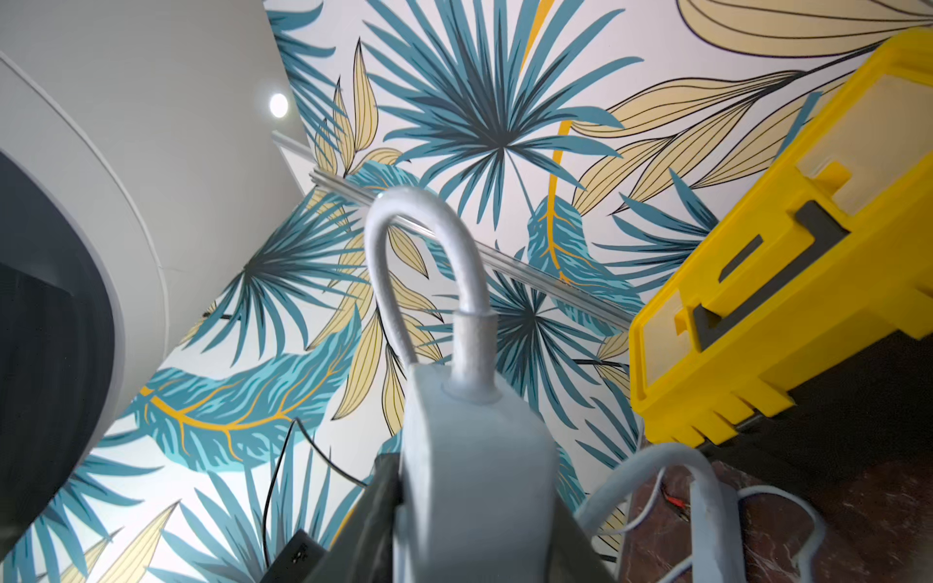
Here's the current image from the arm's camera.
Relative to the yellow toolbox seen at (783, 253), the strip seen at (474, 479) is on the left in the image.
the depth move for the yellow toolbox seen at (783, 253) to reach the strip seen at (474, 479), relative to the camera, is closer
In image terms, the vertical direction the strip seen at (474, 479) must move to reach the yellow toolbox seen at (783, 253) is up.
